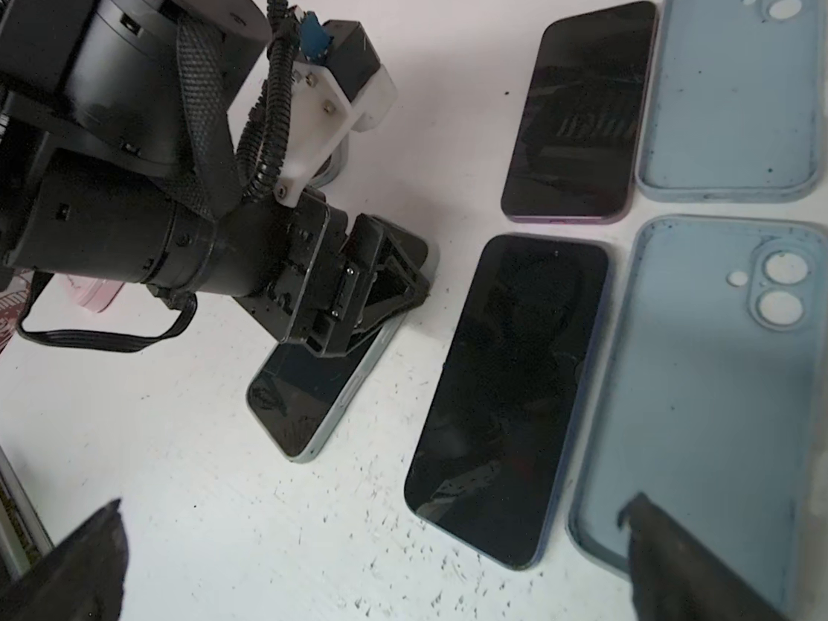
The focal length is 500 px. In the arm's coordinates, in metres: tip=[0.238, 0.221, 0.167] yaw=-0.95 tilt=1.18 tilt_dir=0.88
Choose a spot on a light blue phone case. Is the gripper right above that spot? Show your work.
Light blue phone case: at (701, 434)
Going straight down, the gripper lands at: (584, 595)
Gap right in the picture ≈ 0.059 m
Gap up in the picture ≈ 0.050 m
Picture right, in the arm's axes = (cos(yaw), sin(yaw)) = (cos(-0.95), sin(-0.95)) = (0.582, -0.813)
Picture up, in the arm's axes = (-sin(yaw), cos(yaw)) = (0.813, 0.582)
Move = gap right × picture right + gap up × picture up = 0.059 × (0.582, -0.813) + 0.050 × (0.813, 0.582) = (0.075, -0.019) m
New position = tip + move = (0.238, 0.221) + (0.075, -0.019) = (0.313, 0.202) m
Distance to move = √(0.075² + (-0.019)²) = 0.077 m
Lined up (within 0.02 m)? 0.077 ≥ 0.02, so no
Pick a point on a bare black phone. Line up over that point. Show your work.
Bare black phone: at (571, 161)
Going straight down, the gripper lands at: (584, 595)
Gap right in the picture ≈ 0.041 m, ignoring height (the point only appears left of the landing spot because of the viewpoint)
Gap up in the picture ≈ 0.195 m
Picture right, in the arm's axes = (cos(yaw), sin(yaw)) = (cos(-0.95), sin(-0.95)) = (0.582, -0.813)
Picture up, in the arm's axes = (-sin(yaw), cos(yaw)) = (0.813, 0.582)
Move = gap right × picture right + gap up × picture up = 0.041 × (0.582, -0.813) + 0.195 × (0.813, 0.582) = (0.182, 0.080) m
New position = tip + move = (0.238, 0.221) + (0.182, 0.080) = (0.420, 0.301) m
Distance to move = √(0.182² + 0.080²) = 0.199 m
Lined up already (within 0.02 m)? 0.199 ≥ 0.02, so no
